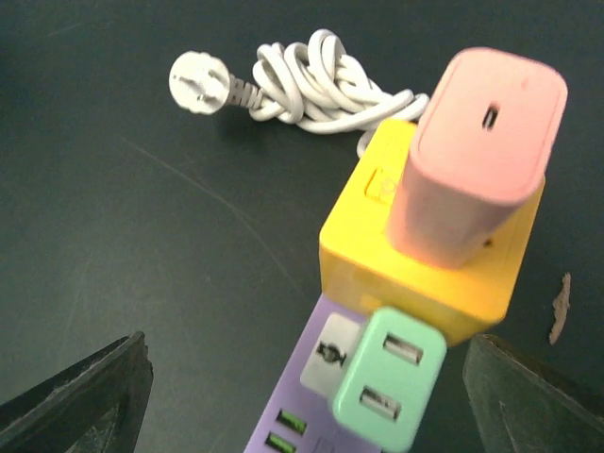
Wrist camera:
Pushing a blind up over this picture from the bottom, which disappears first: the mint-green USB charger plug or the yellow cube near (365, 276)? The mint-green USB charger plug
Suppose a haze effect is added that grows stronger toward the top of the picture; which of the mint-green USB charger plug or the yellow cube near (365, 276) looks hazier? The yellow cube
